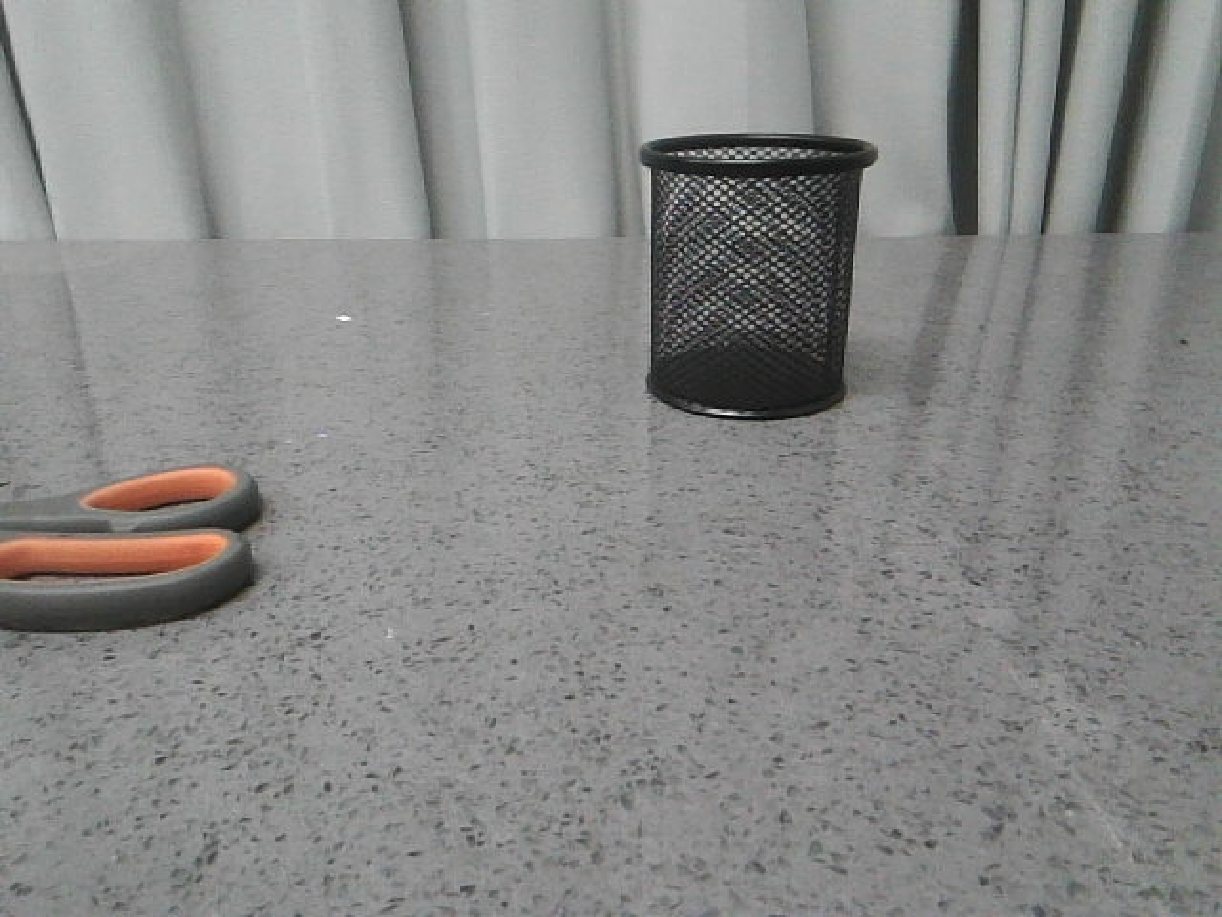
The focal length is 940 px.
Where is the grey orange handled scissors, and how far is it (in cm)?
(157, 543), 25.6 cm
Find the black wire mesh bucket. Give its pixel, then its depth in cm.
(751, 256), 33.4 cm
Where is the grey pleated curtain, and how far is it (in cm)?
(123, 121), 64.1 cm
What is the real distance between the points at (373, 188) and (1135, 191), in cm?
55.5
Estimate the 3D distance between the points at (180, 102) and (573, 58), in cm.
27.4
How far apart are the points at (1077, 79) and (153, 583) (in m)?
0.695
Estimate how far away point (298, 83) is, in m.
0.680
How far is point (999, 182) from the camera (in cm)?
67.6
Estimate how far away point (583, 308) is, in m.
0.703
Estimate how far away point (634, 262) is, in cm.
74.7
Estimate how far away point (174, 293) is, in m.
0.693
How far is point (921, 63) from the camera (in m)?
0.663
